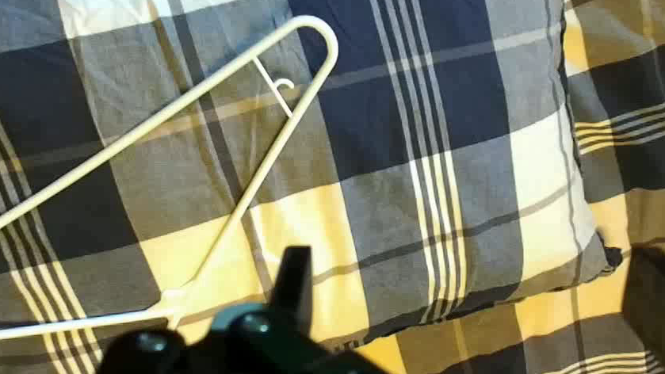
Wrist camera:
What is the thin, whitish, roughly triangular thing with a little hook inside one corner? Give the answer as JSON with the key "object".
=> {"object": "clothes hanger"}
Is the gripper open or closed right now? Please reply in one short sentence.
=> I can't tell for sure, because the gripper is dark and only partly in view.
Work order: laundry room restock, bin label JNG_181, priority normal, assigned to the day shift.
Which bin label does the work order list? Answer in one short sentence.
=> The work order lists bin label JNG_181.
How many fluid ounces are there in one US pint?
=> 16 fluid ounces
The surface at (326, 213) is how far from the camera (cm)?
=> About 45.7 cm
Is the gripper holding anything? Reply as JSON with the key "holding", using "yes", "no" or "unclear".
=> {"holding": "unclear"}
